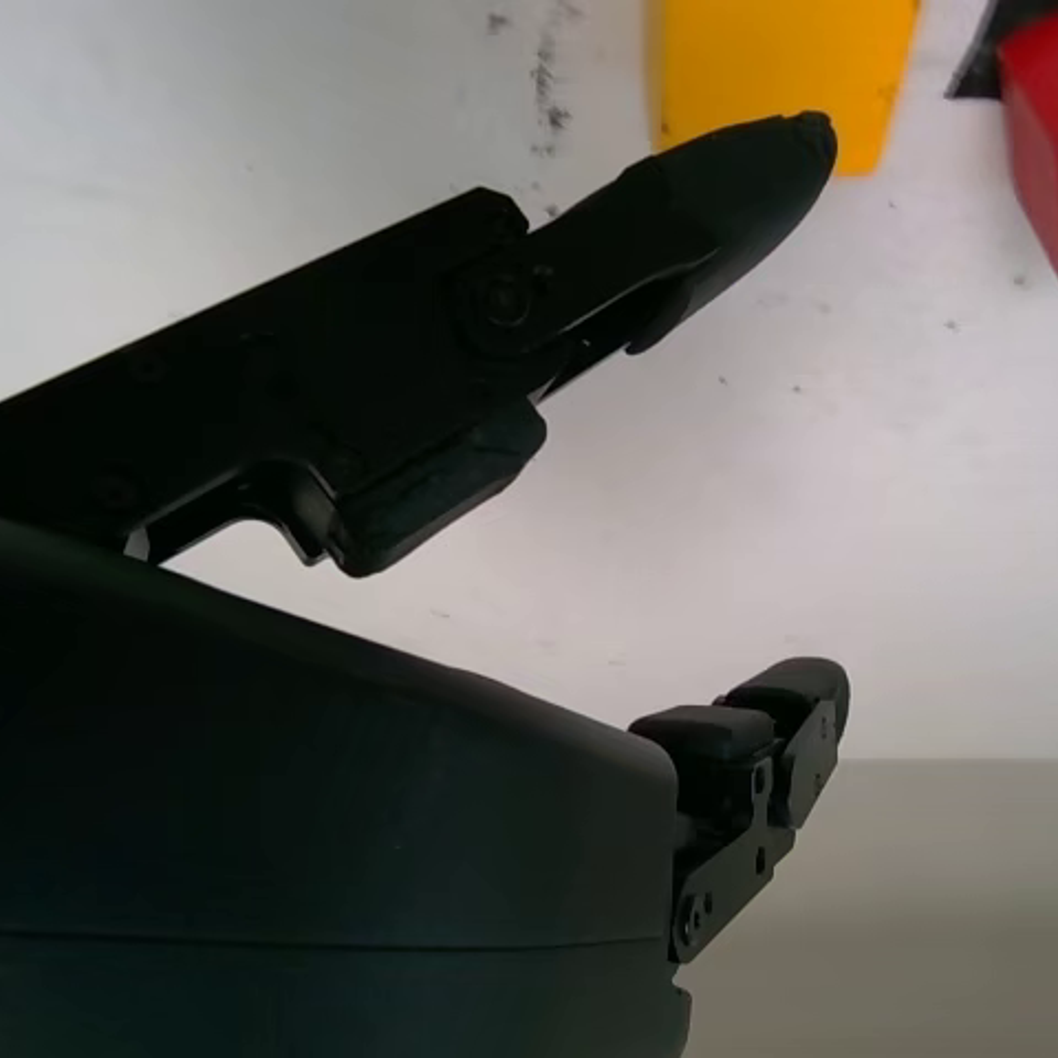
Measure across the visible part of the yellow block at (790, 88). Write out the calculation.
Actual size ≈ 5.0 cm
Opposite edges: (649, 88), (900, 88)
Apparent size = 900 − 649 = 251 px
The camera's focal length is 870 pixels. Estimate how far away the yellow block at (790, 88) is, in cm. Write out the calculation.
Distance from the camera = focal length × actual size ÷ apparent size = 870 × 5.0 ÷ 251 = 17.3 cm
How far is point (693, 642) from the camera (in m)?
0.508
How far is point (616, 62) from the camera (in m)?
0.215
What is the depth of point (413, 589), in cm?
45.6
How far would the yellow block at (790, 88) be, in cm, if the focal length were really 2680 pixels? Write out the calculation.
Distance from the camera = focal length × actual size ÷ apparent size = 2680 × 5.0 ÷ 251 = 53.4 cm
